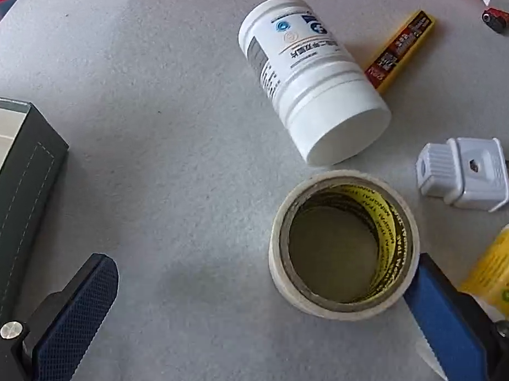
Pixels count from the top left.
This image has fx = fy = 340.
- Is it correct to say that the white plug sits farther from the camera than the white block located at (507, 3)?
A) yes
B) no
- B)
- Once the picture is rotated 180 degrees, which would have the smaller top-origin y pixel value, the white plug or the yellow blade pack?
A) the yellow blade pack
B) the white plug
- B)
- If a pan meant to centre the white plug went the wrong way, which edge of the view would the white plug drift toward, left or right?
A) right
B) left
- A)
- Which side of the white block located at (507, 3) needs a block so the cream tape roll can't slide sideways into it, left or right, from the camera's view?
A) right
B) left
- B)
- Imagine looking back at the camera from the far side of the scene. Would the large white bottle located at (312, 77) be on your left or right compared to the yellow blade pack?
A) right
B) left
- A)
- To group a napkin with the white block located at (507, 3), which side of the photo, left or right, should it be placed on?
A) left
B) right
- B)
